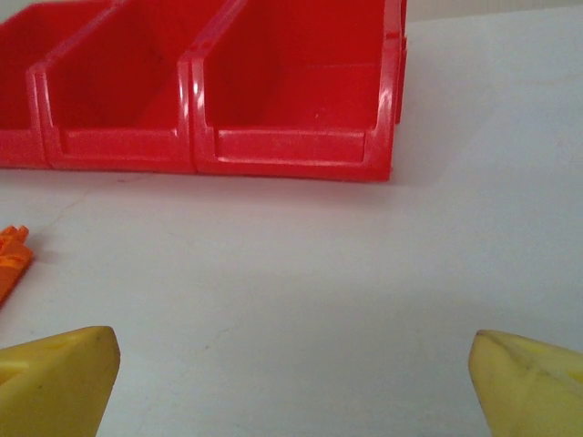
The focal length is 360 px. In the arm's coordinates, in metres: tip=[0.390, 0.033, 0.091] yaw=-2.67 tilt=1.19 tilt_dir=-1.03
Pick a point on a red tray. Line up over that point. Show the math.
Red tray: at (213, 86)
Going straight down, the gripper lands at: (322, 415)
Offset right in the picture ≈ -0.054 m
Offset up in the picture ≈ 0.170 m
Picture right, in the arm's axes = (cos(yaw), sin(yaw)) = (cos(-2.67), sin(-2.67)) = (-0.891, -0.454)
Picture up, in the arm's axes = (-sin(yaw), cos(yaw)) = (0.454, -0.891)
Move = offset right × picture right + offset up × picture up = -0.054 × (-0.891, -0.454) + 0.170 × (0.454, -0.891) = (0.125, -0.127) m
Goal = tip + move = (0.390, 0.033) + (0.125, -0.127) = (0.515, -0.094) m
Distance to move = √(0.125² + (-0.127)²) = 0.178 m
Lined up to begin with (within 0.02 m)? 0.178 ≥ 0.02, so no
